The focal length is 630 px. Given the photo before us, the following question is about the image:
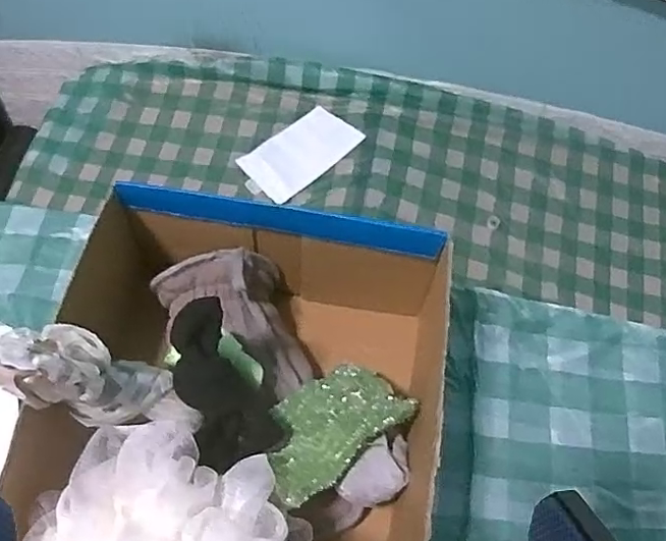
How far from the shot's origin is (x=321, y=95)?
1.062 meters

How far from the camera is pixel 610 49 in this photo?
0.893 m

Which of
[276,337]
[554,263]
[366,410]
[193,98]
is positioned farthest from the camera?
[193,98]

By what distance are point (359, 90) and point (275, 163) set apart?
203mm

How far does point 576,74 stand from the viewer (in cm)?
95.8

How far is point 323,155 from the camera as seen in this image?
1001 mm

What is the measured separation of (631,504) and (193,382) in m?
0.333

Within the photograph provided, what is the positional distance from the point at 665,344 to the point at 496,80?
65.2 centimetres

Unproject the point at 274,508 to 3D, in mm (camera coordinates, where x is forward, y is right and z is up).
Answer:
(314, -30, -126)

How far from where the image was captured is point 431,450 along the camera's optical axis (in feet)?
1.063

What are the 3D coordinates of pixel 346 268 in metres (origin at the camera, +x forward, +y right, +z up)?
(0.435, 0.010, 0.001)

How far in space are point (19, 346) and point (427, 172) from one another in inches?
31.30

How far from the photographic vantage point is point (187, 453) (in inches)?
12.60

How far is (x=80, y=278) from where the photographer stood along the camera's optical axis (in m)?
0.369

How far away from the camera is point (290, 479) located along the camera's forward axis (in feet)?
1.120

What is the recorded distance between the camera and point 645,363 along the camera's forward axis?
1.553ft

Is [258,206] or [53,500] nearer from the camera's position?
[53,500]

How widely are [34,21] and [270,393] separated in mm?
992

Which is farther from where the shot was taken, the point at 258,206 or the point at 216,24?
the point at 216,24

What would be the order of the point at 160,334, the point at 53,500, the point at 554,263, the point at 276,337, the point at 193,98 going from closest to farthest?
1. the point at 53,500
2. the point at 276,337
3. the point at 160,334
4. the point at 554,263
5. the point at 193,98

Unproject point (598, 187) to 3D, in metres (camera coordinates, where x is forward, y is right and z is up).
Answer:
(1.008, 0.459, 0.146)

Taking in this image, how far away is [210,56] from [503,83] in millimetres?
511
